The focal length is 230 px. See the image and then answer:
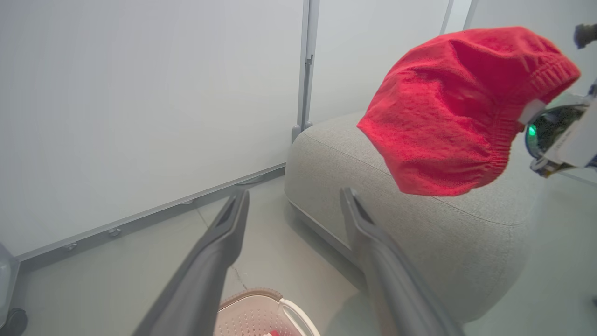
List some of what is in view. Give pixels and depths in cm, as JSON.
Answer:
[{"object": "seat", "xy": [419, 224], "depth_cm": 40.2}]

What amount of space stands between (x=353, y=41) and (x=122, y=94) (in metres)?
0.865

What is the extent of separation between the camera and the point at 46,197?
20.38 inches

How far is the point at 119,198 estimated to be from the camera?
631mm

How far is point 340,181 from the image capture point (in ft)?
1.721

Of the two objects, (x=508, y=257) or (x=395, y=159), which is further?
(x=508, y=257)

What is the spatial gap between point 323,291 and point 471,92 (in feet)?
1.852

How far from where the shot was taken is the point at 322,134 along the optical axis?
0.606 metres

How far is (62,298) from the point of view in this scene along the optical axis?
51.8 centimetres

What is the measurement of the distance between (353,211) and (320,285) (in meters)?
0.586

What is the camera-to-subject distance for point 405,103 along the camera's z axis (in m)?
0.180

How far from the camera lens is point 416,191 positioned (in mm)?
182

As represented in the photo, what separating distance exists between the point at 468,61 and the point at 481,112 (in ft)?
0.126

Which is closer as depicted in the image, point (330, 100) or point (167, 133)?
point (167, 133)

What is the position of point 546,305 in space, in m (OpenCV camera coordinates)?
(0.672, 0.388, 0.570)

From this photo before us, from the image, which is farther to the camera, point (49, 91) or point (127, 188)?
point (127, 188)

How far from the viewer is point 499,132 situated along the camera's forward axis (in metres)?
0.164

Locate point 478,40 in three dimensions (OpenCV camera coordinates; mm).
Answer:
(133, -89, 162)
